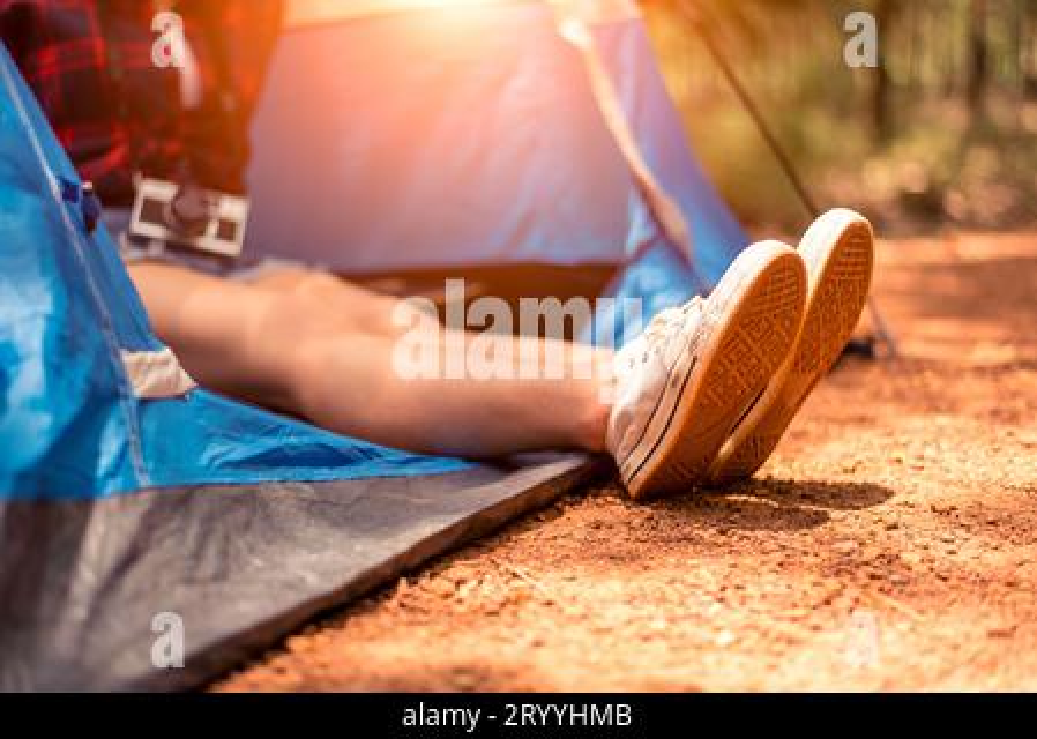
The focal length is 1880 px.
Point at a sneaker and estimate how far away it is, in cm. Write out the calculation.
Position in the image: (816, 340)
Opposite edges: (740, 479), (862, 218)
Apparent size = √((862 − 740)² + (479 − 218)²) = 288 px
Physical size ≈ 25.0 cm
Depth = focal length × physical size ÷ apparent size = 1880 × 25.0 ÷ 288 = 163.2 cm
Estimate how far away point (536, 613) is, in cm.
144.1
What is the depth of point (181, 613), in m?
1.351
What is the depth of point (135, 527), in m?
1.396
